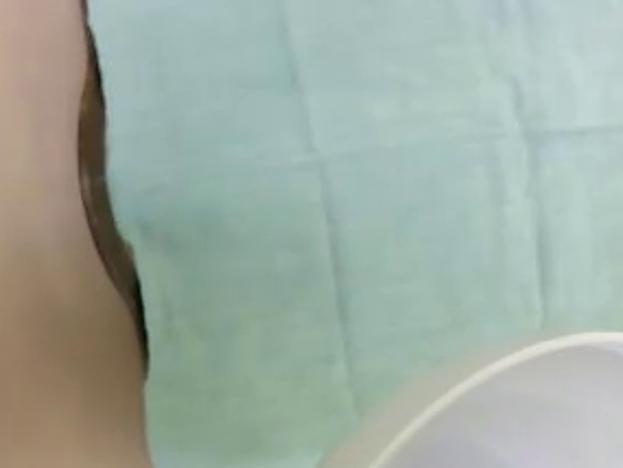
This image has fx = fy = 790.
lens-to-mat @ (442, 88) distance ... 14.2 inches
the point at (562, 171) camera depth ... 14.5 inches
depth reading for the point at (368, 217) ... 14.3 inches
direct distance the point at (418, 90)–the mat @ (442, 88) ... 0.5 inches
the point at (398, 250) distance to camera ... 14.4 inches
